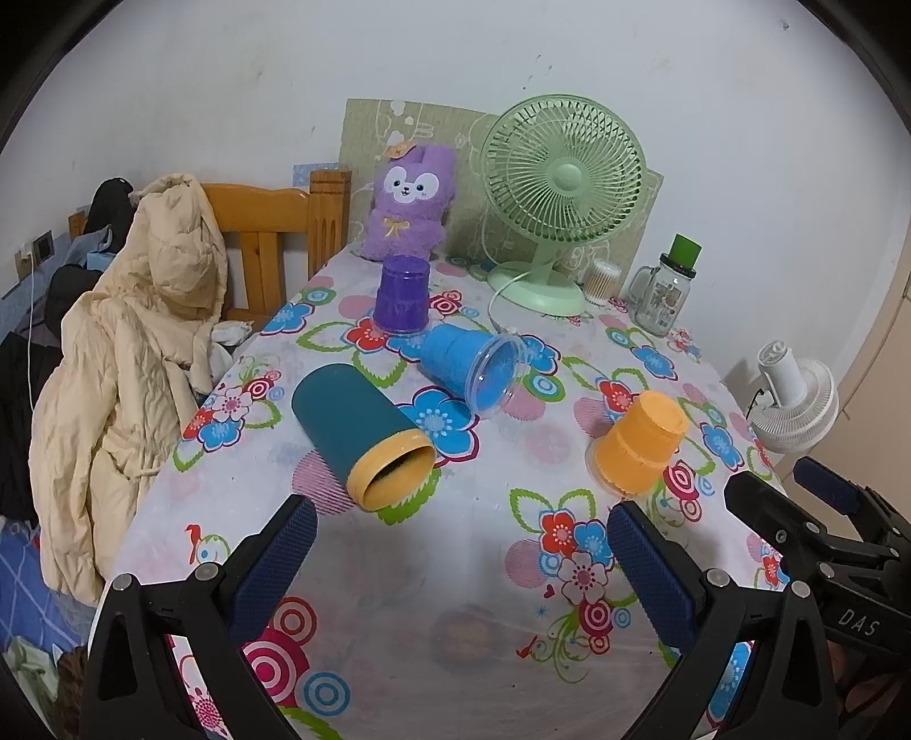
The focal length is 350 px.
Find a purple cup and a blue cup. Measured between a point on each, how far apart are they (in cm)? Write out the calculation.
Purple cup: pixel (403, 296), depth ≈ 36.6 cm
Blue cup: pixel (479, 366), depth ≈ 28.7 cm
Gap in the image plane ≈ 11.3 cm
Depth gap = 36.6 - 28.7 = 7.9 cm
Total distance = √(gap in the image plane² + depth gap²) = √(11.3² + 7.9²) = 13.8 cm
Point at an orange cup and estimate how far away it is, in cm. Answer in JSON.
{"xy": [631, 456], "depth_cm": 25.8}
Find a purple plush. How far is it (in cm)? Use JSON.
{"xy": [415, 188], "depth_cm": 48.0}
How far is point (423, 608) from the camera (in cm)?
18.8
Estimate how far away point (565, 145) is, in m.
0.329
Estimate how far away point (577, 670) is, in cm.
16.5
